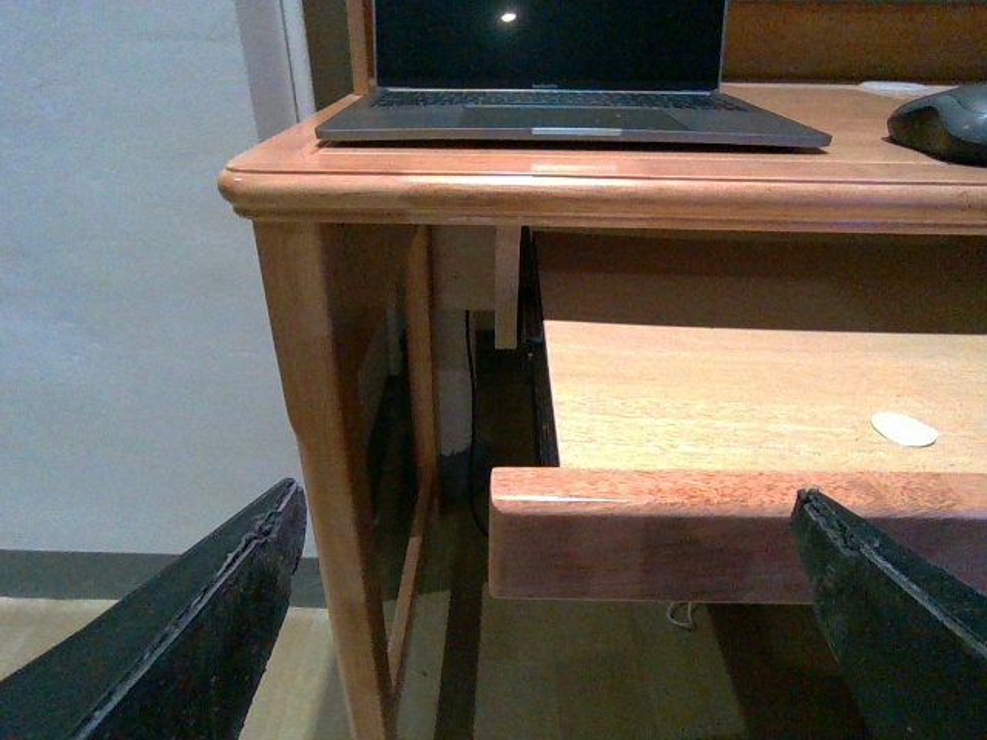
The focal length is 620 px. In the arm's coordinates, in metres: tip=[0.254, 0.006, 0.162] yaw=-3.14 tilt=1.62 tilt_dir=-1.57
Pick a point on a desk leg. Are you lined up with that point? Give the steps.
Desk leg: at (333, 461)
Where the gripper would land if it went straight down: below the image
Error right in the image ≈ -0.111 m
Error up in the image ≈ 0.259 m
Image right, in the arm's axes = (cos(yaw), sin(yaw)) = (cos(-3.14), sin(-3.14)) = (-1.000, -0.002)
Image up, in the arm's axes = (-sin(yaw), cos(yaw)) = (0.002, -1.000)
Move = error right × image right + error up × image up = -0.111 × (-1.000, -0.002) + 0.259 × (0.002, -1.000) = (0.112, -0.259) m
Target = tip + move = (0.254, 0.006) + (0.112, -0.259) = (0.366, -0.253) m
Length of the move = √(0.112² + (-0.259)²) = 0.282 m
Lined up (within 0.02 m)? 0.282 ≥ 0.02, so no
